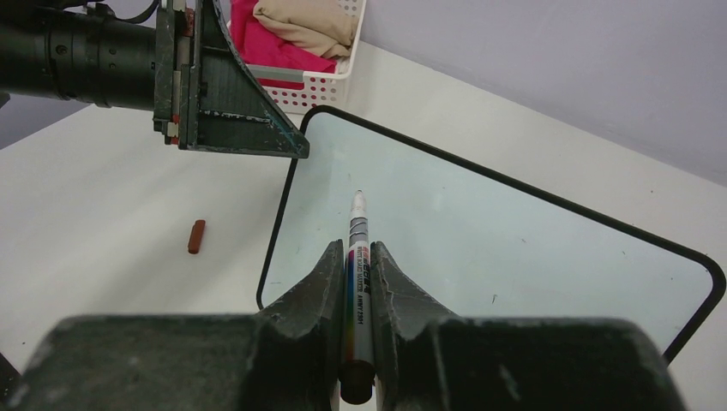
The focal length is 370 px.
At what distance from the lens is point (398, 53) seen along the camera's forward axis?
721mm

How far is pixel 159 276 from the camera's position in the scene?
39.9cm

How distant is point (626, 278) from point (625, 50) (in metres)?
0.445

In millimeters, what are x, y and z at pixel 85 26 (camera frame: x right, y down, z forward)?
(-168, -109, 223)

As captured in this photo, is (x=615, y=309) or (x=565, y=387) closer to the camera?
(x=565, y=387)

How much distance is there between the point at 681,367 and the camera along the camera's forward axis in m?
0.371

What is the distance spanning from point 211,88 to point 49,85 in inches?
3.86

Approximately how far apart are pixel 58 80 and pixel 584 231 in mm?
341

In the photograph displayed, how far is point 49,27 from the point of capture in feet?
0.709

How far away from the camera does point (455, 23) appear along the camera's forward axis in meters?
0.626

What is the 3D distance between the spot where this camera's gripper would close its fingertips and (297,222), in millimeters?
185

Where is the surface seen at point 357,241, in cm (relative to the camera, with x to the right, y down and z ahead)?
(-0.2, 1.5, 15.8)

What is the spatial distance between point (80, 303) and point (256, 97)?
30.9cm

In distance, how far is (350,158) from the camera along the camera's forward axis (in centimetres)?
29.5

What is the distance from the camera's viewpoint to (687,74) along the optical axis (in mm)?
498

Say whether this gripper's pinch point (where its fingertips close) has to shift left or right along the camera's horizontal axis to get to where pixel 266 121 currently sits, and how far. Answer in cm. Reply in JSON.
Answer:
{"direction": "left", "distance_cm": 6.2}

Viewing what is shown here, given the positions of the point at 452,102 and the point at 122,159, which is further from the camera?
the point at 452,102

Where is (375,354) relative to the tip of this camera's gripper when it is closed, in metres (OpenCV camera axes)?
(0.005, 0.021, -0.055)

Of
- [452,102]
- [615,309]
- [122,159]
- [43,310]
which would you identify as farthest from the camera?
[452,102]

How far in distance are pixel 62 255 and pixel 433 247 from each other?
0.408 meters

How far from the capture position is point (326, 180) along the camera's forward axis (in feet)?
1.008

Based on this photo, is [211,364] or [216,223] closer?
[211,364]

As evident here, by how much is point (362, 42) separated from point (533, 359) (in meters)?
0.783

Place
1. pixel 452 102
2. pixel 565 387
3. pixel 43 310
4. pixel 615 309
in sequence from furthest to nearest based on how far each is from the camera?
pixel 452 102 → pixel 43 310 → pixel 615 309 → pixel 565 387

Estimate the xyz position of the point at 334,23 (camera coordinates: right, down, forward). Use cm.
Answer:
(-4.2, -28.7, 57.7)

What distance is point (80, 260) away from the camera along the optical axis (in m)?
0.405

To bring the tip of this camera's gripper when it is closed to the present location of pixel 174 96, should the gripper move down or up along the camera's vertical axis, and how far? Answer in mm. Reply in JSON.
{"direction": "up", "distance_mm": 87}
